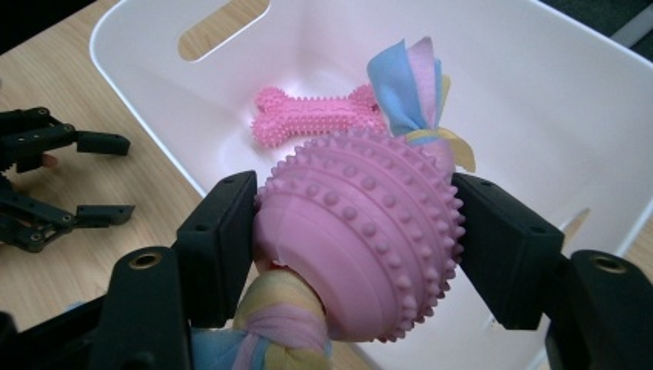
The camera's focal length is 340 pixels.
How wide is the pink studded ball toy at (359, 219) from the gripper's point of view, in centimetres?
Approximately 5.4 centimetres.
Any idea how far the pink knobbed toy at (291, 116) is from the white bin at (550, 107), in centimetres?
I get 18.7 centimetres.
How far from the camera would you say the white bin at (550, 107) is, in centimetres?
I'd say 19.8 centimetres.
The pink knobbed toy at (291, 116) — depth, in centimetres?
About 28.9 centimetres from the camera.
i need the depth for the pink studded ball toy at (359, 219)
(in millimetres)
Approximately 76 millimetres.
